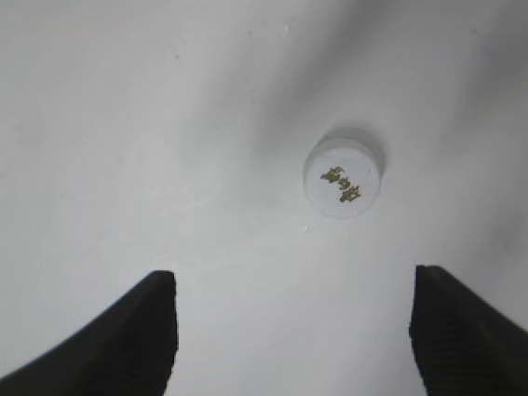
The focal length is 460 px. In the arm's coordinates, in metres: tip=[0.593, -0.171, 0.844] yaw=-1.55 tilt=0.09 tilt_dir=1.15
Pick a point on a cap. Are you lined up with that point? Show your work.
Cap: at (343, 178)
Where the gripper would land: (305, 211)
Error right in the picture ≈ 0.014 m
Error up in the picture ≈ 0.018 m
Picture right, in the arm's axes = (cos(yaw), sin(yaw)) = (cos(-1.55), sin(-1.55)) = (0.021, -1.000)
Picture up, in the arm's axes = (-sin(yaw), cos(yaw)) = (1.000, 0.021)
Move = error right × picture right + error up × picture up = 0.014 × (0.021, -1.000) + 0.018 × (1.000, 0.021) = (0.018, -0.014) m
Target = tip + move = (0.593, -0.171) + (0.018, -0.014) = (0.611, -0.185) m
Length of the move = √(0.018² + (-0.014)²) = 0.023 m
Lined up (within 0.02 m)? 0.023 ≥ 0.02, so no
